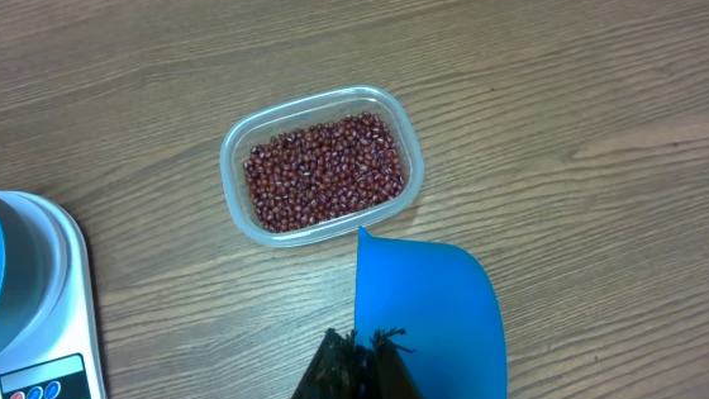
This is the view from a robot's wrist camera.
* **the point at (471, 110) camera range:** 0.43 m
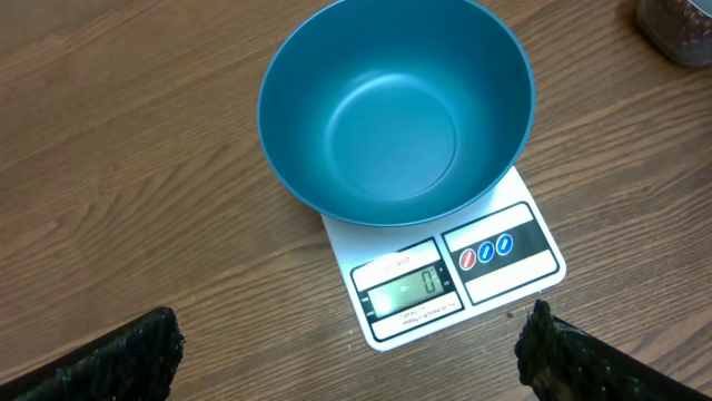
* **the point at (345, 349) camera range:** 0.27 m
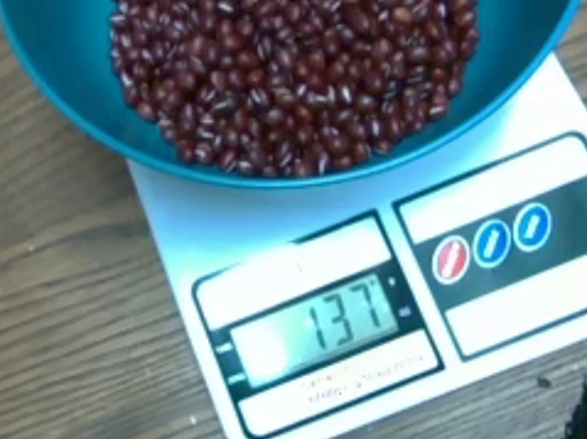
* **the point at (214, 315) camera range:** 0.27 m
